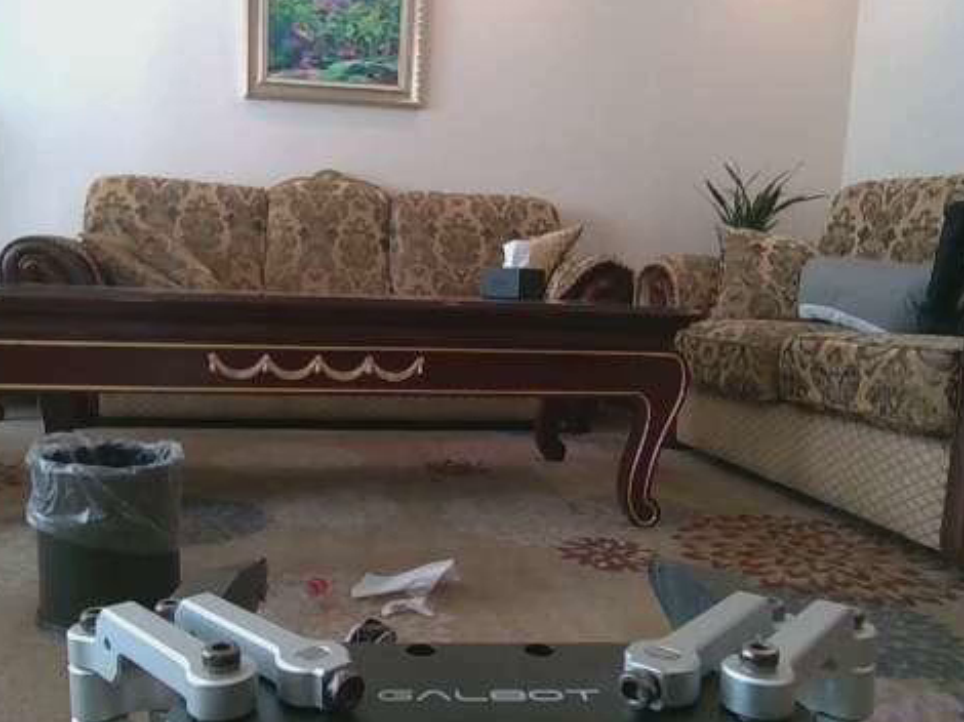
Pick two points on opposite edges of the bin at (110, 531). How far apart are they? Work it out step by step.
Actual span ≈ 20.0 cm
Edge pixels: (37, 531), (177, 531)
Apparent span = 177 − 37 = 140 px
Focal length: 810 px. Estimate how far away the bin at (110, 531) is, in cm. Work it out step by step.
Depth = focal length × actual span ÷ apparent span = 810 × 20.0 ÷ 140 = 115.7 cm
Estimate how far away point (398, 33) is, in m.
3.64
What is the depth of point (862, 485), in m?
1.83
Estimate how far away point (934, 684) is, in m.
1.14
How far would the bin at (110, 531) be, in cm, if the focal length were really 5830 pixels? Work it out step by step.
Depth = focal length × actual span ÷ apparent span = 5830 × 20.0 ÷ 140 = 832.9 cm
